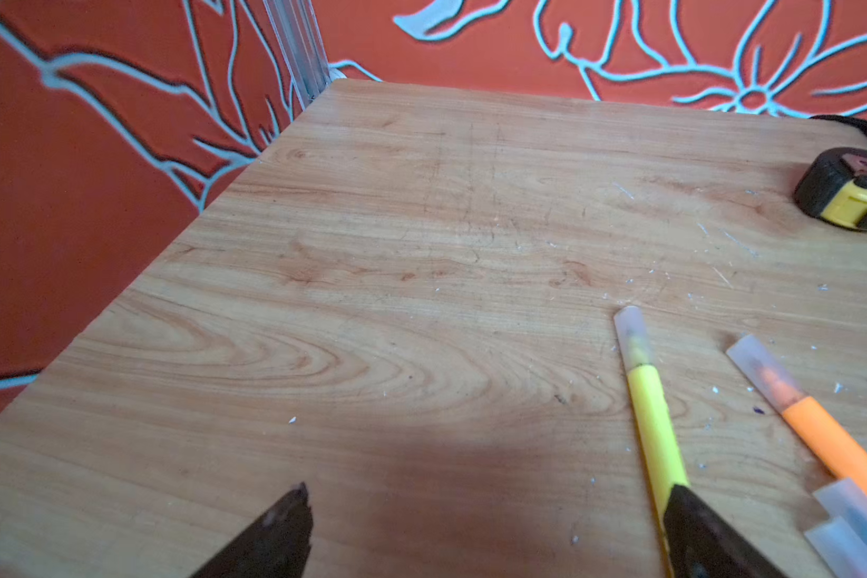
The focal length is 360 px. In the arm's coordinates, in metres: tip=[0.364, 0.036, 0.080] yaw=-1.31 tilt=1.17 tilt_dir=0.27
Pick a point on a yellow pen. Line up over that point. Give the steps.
Yellow pen: at (651, 428)
Where the gripper would land: (482, 551)
Error right in the picture ~ 0.079 m
Error up in the picture ~ 0.043 m
Picture right, in the arm's axes = (cos(yaw), sin(yaw)) = (cos(-1.31), sin(-1.31)) = (0.258, -0.966)
Picture up, in the arm's axes = (-sin(yaw), cos(yaw)) = (0.966, 0.258)
Move = error right * picture right + error up * picture up = 0.079 * (0.258, -0.966) + 0.043 * (0.966, 0.258) = (0.062, -0.065) m
Goal = tip + move = (0.364, 0.036) + (0.062, -0.065) = (0.426, -0.029) m
Distance to move = sqrt(0.062**2 + (-0.065)**2) = 0.090 m
Lined up to begin with (within 0.02 m)? 0.090 >= 0.02, so no
